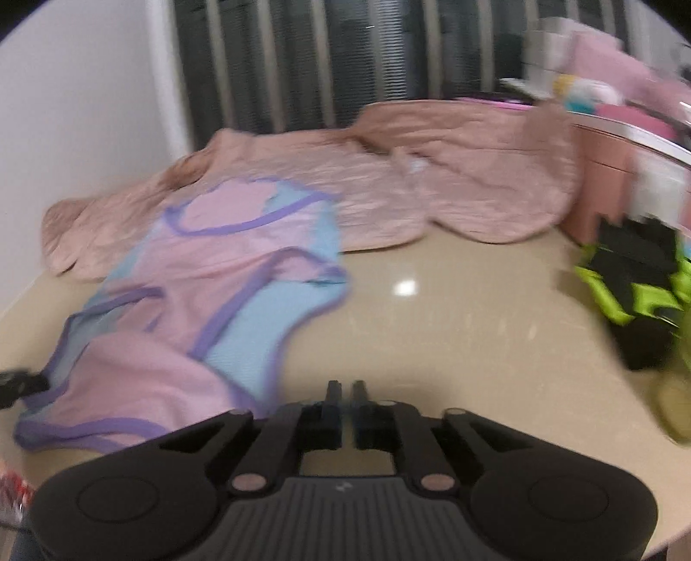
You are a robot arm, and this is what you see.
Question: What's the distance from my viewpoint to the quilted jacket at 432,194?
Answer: approximately 15.0 inches

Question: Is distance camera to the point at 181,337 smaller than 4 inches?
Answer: nope

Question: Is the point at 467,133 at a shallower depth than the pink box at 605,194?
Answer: nope

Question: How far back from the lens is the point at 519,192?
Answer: approximately 13.3 inches

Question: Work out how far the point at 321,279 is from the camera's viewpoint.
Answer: approximately 10.3 inches

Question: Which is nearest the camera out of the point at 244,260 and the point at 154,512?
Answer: the point at 154,512

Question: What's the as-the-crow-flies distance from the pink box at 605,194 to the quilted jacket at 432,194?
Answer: approximately 8.5 inches

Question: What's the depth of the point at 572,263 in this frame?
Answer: approximately 10.2 inches

